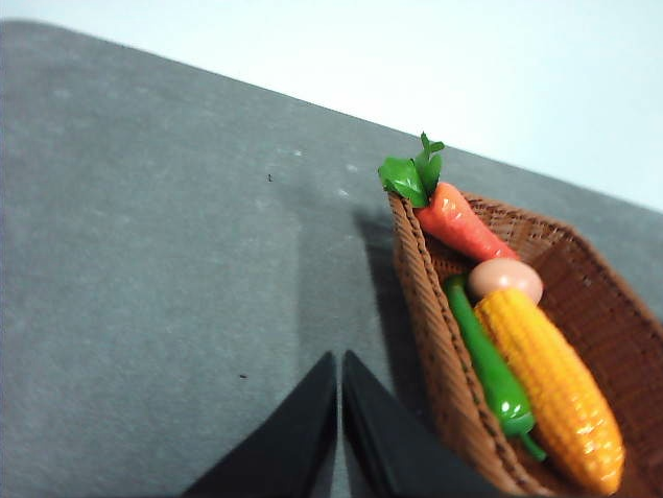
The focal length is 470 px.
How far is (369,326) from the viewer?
0.35m

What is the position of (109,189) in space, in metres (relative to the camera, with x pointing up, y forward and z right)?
(0.048, 0.386, -0.179)

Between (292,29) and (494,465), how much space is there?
0.64 metres

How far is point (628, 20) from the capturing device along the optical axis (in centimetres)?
66.9

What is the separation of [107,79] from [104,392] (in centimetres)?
45.1

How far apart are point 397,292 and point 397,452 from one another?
32.0cm

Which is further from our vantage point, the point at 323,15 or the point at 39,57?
the point at 323,15

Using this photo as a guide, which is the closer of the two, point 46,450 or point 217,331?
point 46,450

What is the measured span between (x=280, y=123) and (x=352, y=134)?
0.367 ft

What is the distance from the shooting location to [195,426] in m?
0.24

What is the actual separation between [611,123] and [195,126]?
646mm

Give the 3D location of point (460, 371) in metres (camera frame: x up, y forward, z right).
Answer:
(-0.061, 0.234, 0.064)

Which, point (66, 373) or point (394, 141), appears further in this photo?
point (394, 141)

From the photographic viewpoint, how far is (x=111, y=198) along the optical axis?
37.8cm

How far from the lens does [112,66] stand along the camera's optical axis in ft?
2.00

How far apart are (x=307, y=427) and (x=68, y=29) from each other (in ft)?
2.54

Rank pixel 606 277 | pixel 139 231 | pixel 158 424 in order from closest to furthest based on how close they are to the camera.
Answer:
1. pixel 158 424
2. pixel 139 231
3. pixel 606 277

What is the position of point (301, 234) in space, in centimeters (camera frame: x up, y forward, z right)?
(1.3, 42.2, -2.7)

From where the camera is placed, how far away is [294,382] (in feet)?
0.93

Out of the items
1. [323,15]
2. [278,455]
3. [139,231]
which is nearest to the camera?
[278,455]

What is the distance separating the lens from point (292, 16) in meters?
0.67

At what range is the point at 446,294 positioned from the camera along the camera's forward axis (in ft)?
1.16

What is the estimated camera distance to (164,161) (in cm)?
45.3
